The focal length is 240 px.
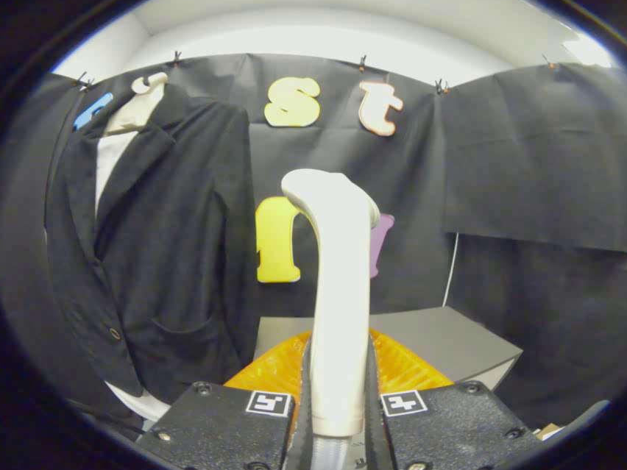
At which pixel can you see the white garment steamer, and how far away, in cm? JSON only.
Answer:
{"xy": [339, 292], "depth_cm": 12.8}

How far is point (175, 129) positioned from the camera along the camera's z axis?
0.276 metres

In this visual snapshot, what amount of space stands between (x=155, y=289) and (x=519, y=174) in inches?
36.14

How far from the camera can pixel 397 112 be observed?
0.787 meters

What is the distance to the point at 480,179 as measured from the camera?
666mm

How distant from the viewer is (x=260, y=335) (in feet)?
1.492

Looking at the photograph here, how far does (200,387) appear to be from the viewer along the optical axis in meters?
0.063

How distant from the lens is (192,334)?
270mm

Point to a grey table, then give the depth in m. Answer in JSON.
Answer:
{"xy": [446, 340], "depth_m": 0.427}

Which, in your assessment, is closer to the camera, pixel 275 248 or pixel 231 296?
pixel 231 296

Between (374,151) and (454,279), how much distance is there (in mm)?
666

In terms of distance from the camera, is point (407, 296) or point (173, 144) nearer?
point (173, 144)

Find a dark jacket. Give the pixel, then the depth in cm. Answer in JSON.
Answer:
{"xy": [160, 240], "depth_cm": 27.4}

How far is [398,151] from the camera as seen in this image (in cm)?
81.4

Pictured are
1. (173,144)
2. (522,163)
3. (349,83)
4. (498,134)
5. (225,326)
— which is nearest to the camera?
(173,144)

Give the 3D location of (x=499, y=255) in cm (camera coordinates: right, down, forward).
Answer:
(63.4, 7.7, 64.7)

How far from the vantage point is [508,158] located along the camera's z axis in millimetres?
541

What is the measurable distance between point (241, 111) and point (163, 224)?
0.744 ft

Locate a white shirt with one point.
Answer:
[108,159]

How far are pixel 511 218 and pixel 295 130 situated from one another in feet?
2.524

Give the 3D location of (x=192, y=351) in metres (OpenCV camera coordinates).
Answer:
(-0.180, 0.186, 0.275)
